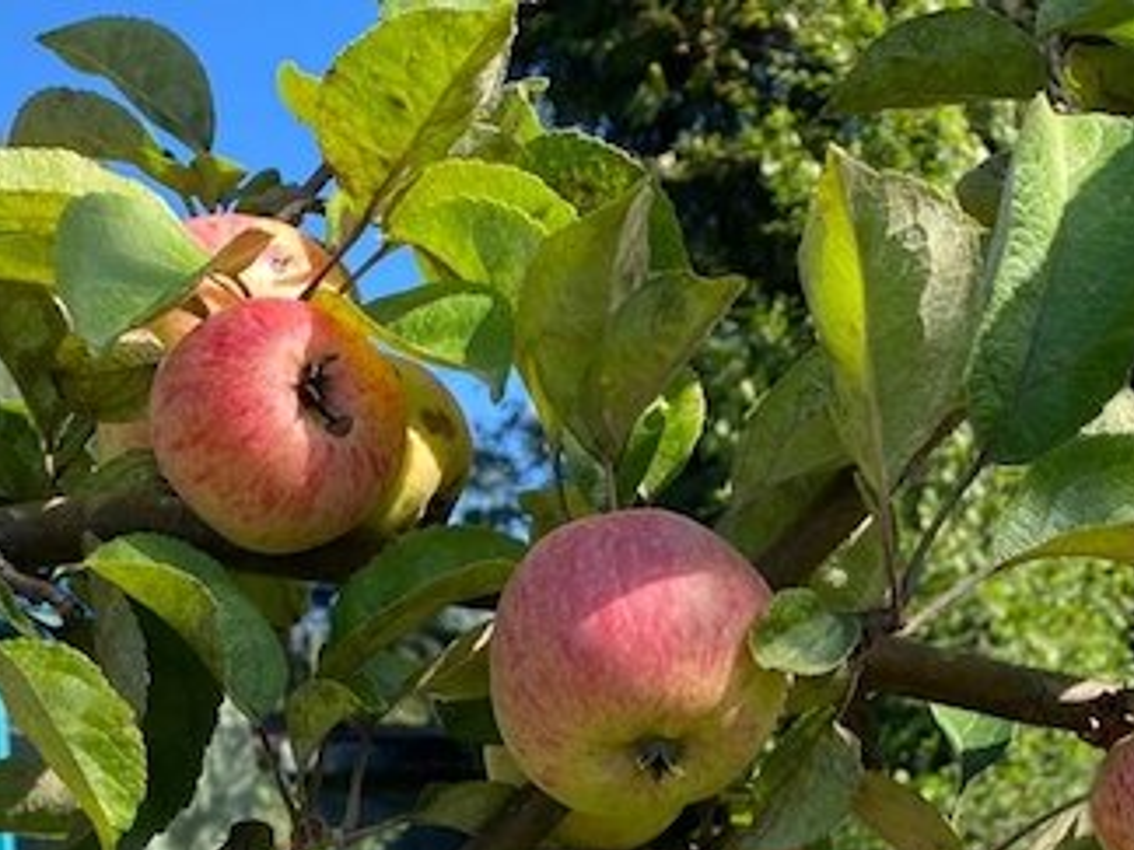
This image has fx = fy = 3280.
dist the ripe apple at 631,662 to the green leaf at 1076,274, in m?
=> 0.124
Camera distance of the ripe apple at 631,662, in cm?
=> 67.7
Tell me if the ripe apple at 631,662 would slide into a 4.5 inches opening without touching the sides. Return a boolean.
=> True
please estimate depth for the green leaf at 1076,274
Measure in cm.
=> 68.7
